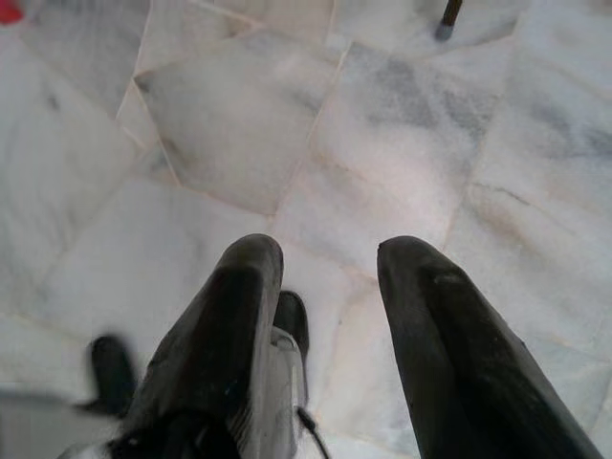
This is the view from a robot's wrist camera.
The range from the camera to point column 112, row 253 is 64 cm.
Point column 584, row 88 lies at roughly 63 cm from the camera.
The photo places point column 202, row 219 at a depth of 64 cm.
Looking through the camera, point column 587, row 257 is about 62 cm away.
